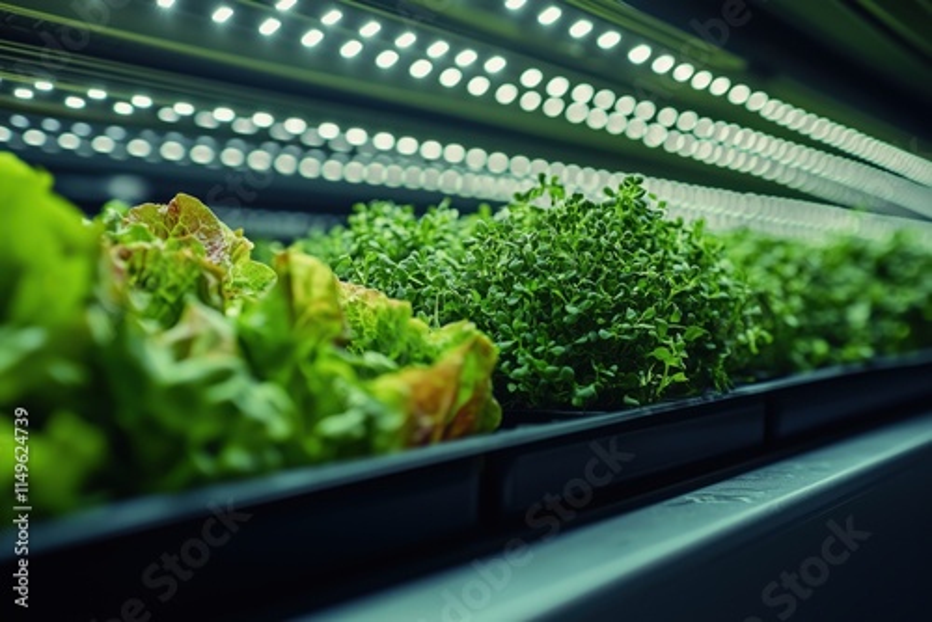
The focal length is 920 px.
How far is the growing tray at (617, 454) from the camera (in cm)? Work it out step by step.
Endpoints: (501, 492), (763, 436)
Real span ≈ 34.6 cm
Span in pixels = √((763 − 501)² + (492 − 436)²) = 268 px
Distance = focal length × real span / span in pixels = 920 × 34.6 / 268 = 118.8 cm
